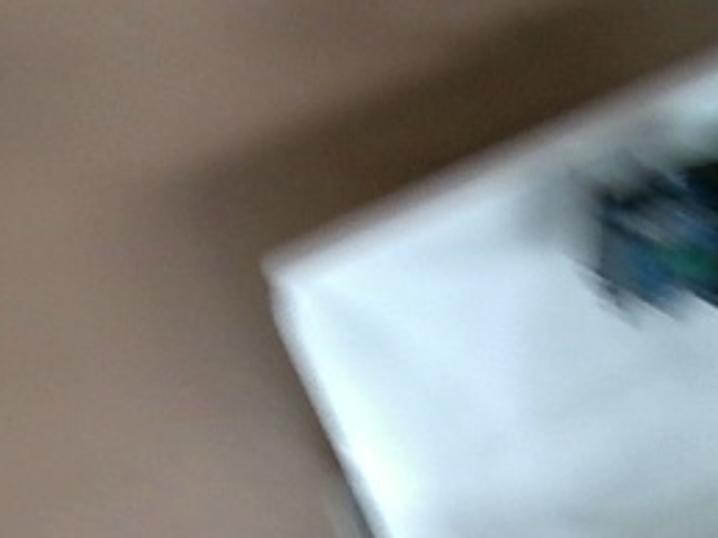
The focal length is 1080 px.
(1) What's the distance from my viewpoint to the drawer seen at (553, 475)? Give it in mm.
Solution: roughly 460mm
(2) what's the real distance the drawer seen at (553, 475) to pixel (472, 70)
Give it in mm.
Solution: roughly 175mm
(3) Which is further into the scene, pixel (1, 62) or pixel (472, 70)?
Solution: pixel (472, 70)
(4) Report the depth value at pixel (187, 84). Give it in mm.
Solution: roughly 369mm
